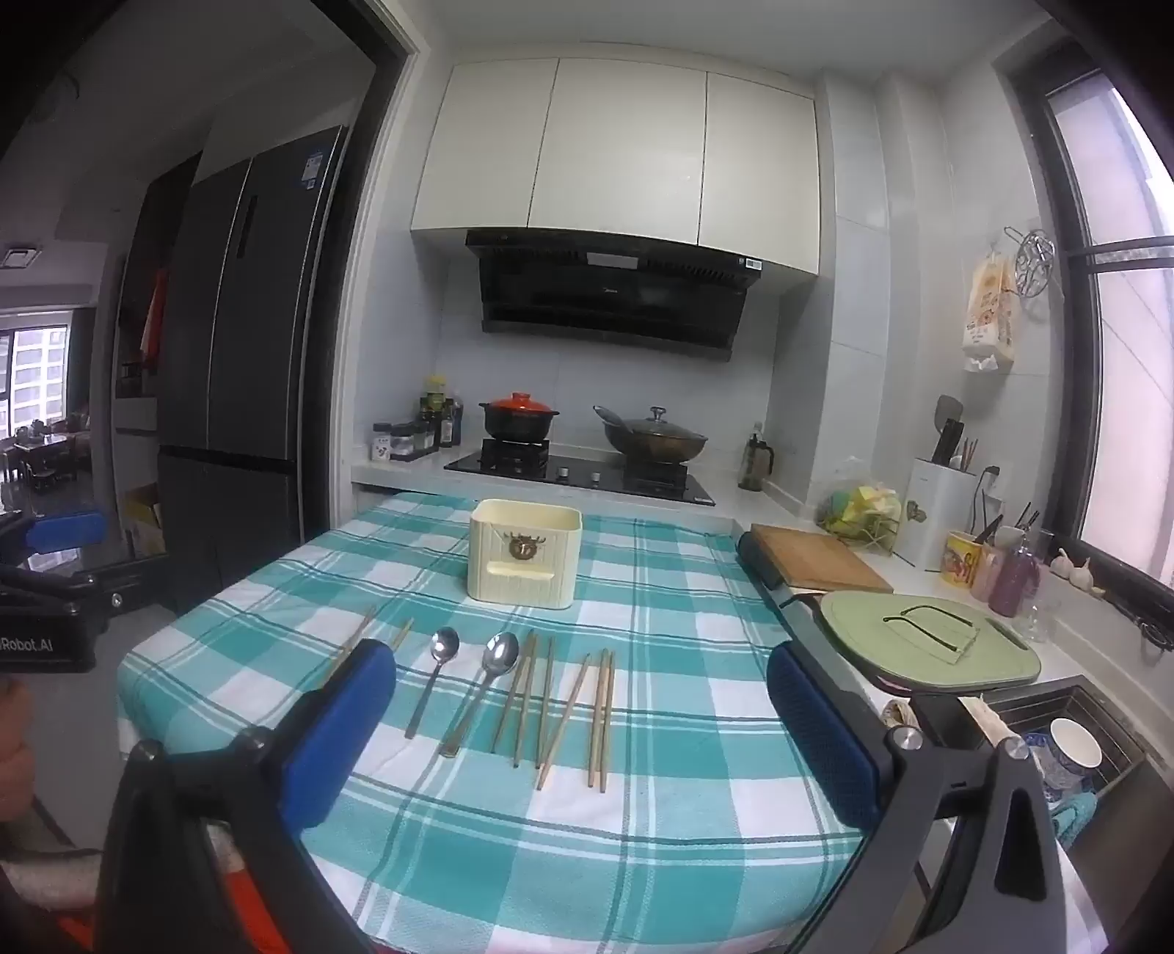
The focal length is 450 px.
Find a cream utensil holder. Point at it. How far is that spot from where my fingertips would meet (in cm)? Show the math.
Where the fingertips would meet: at (582, 632), depth ~ 12.9 cm
Cream utensil holder: at (523, 548), depth ~ 61.8 cm
Ahead = object depth - fingertip depth = 61.8 - 12.9 = 48.9 cm
Right of the fingertips ~ -7.7 cm
Down from the fingertips ~ 2.0 cm
Straight-line distance = sqrt(ahead**2 + right**2 + down**2) = sqrt(48.9**2 + (-7.7)**2 + 2.0**2) = 49.5 cm
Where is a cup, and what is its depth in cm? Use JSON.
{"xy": [960, 558], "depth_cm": 71.4}
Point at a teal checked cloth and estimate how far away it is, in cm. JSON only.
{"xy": [715, 842], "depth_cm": 27.2}
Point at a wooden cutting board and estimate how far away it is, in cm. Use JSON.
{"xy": [813, 561], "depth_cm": 73.2}
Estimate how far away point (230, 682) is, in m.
0.347
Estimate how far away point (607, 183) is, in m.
1.056
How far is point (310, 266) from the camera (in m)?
0.937
